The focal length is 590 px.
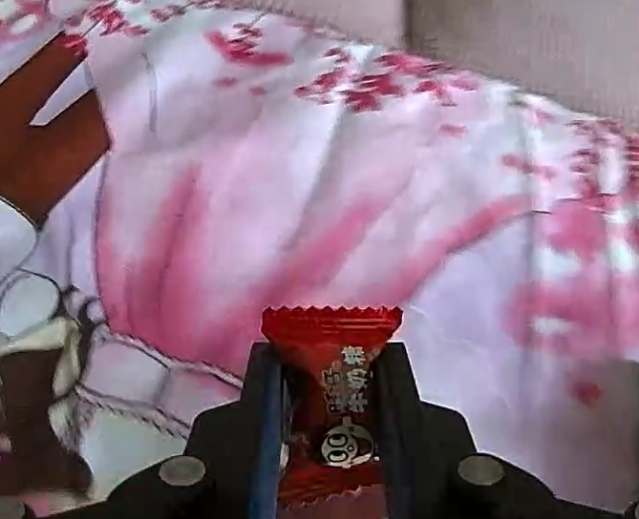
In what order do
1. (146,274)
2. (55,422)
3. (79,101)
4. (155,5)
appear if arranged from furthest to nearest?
(155,5), (79,101), (146,274), (55,422)

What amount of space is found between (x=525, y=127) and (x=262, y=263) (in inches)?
6.89

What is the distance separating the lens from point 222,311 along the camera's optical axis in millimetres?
219

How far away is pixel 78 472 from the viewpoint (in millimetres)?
180

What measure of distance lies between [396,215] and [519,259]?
6.1 cm

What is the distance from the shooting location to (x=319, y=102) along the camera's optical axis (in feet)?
0.918

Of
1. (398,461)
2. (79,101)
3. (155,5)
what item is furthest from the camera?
(155,5)

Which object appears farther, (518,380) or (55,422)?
(518,380)

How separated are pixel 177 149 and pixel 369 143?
9.0cm

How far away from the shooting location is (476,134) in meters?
0.296

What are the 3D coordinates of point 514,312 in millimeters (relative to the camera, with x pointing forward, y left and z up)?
(244, -84, -24)

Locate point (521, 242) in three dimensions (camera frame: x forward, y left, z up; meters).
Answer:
(0.264, -0.095, 0.007)

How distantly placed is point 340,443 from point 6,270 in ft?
0.509

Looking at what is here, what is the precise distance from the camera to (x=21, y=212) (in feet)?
0.699

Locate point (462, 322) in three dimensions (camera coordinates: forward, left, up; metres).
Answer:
(0.238, -0.059, -0.027)

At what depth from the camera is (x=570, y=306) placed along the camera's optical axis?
251mm

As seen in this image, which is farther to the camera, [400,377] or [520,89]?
[520,89]

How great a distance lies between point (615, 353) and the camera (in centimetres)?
24.2

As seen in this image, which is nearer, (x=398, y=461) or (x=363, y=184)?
(x=398, y=461)

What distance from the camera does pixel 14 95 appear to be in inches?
9.66

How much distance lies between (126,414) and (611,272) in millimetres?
228

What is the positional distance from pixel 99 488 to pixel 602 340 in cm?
21.6

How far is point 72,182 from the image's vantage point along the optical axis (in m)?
0.225
